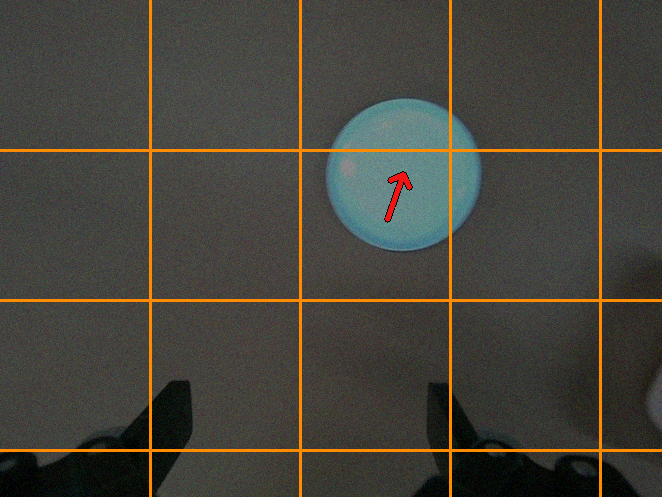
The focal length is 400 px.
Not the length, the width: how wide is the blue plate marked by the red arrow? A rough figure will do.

19 centimeters or so.

